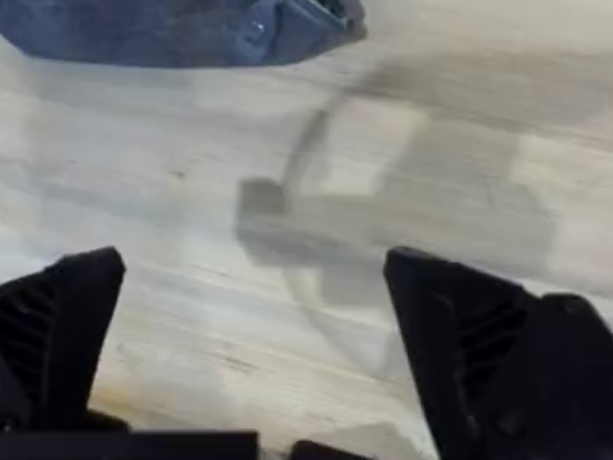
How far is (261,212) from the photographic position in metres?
0.392

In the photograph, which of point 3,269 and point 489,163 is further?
point 3,269

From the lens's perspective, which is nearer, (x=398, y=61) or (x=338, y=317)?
(x=398, y=61)

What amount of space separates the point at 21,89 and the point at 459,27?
0.292m

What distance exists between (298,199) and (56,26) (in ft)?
0.595

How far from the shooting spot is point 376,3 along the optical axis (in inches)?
14.03

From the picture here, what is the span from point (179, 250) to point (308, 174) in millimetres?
106

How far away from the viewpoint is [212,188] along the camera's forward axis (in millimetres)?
392

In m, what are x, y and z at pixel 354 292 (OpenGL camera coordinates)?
(0.031, -0.042, -0.399)

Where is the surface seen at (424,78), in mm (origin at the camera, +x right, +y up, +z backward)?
(71, 93, -364)

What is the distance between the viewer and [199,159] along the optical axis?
1.273 feet

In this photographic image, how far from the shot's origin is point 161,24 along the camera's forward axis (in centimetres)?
31.2

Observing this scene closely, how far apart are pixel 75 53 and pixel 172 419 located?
0.271 m

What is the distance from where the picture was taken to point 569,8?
348mm

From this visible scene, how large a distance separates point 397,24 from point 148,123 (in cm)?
17.1

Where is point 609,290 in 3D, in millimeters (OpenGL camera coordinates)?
(187, -38, -383)

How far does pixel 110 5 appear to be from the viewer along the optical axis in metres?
0.301

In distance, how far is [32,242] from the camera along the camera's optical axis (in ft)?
1.357

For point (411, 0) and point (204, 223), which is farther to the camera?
point (204, 223)

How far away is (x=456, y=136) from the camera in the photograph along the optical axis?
37.0cm

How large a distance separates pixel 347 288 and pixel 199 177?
12.6 centimetres
